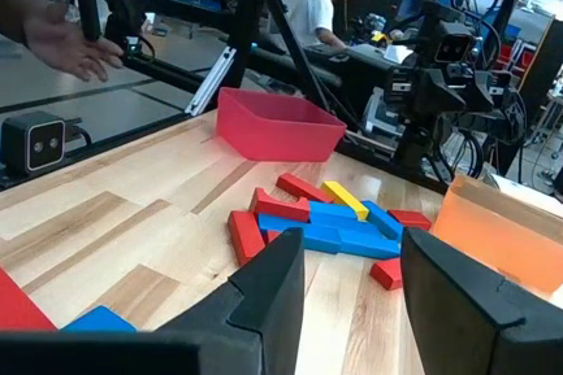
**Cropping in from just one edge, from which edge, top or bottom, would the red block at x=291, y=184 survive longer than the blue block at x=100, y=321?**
Bottom

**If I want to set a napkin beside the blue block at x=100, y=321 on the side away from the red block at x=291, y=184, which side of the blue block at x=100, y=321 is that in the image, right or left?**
Left

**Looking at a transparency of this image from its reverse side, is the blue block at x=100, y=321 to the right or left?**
Right

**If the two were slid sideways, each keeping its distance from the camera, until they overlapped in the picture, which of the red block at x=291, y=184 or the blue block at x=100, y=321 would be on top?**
The blue block

